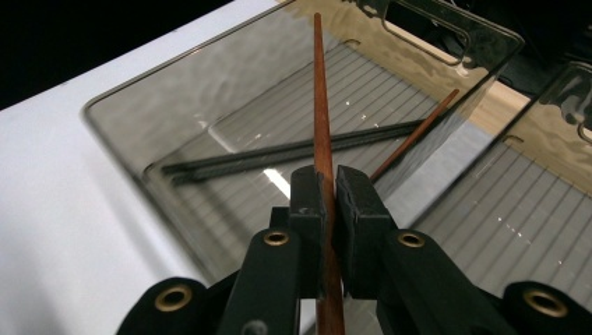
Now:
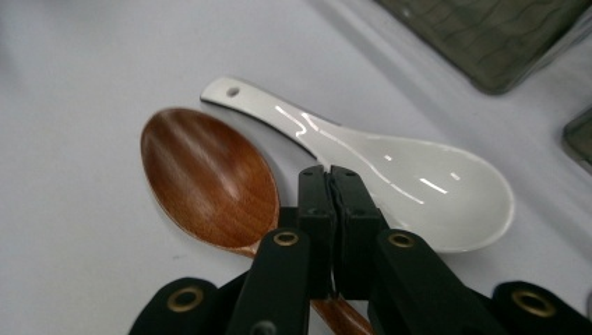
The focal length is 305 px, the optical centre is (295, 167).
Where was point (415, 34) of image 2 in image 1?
out of view
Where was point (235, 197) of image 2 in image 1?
out of view
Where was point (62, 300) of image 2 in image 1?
out of view
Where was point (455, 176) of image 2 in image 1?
out of view
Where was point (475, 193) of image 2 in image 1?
out of view
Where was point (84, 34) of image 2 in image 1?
out of view
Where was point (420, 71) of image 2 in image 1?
out of view
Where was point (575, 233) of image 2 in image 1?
out of view
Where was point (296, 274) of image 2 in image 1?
on the gripper
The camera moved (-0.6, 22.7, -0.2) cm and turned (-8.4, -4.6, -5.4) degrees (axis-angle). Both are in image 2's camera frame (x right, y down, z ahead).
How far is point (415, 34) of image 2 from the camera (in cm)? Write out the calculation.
Same point in image 1: out of view, so can't triangulate
Depth ≈ 15.8 cm
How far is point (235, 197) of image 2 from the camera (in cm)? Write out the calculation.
Same point in image 1: out of view, so can't triangulate
Depth ≈ 10.6 cm
